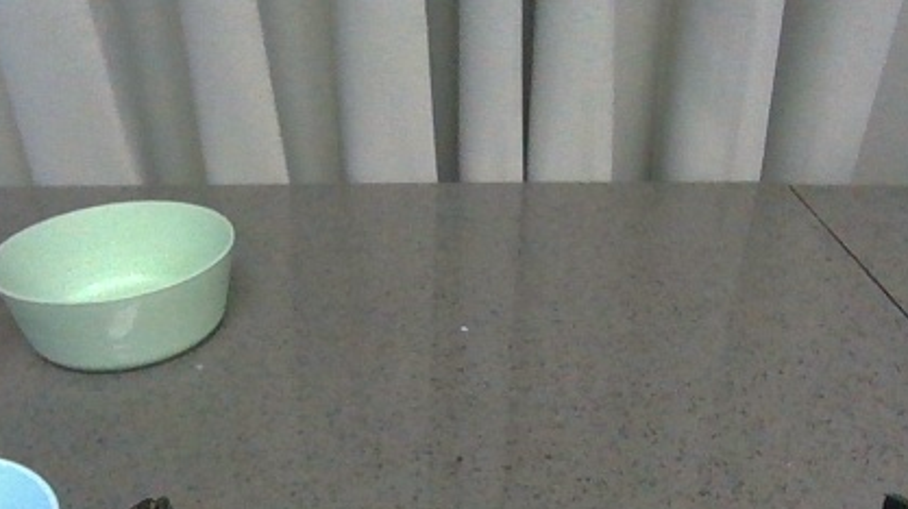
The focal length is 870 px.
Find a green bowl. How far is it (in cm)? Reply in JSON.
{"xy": [125, 272], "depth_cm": 48.4}
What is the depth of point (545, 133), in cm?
61.9
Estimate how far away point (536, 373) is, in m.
0.409
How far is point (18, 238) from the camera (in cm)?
44.2
